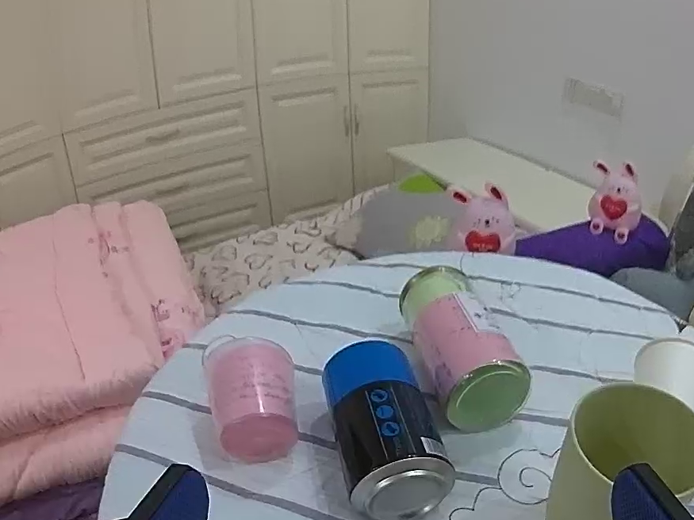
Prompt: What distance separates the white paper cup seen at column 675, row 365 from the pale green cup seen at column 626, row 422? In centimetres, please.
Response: 9.6

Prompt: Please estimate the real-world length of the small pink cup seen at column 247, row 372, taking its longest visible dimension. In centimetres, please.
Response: 8.7

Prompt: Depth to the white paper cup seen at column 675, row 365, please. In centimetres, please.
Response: 31.4

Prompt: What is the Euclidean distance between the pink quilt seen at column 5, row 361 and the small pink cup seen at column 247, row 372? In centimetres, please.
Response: 66.4

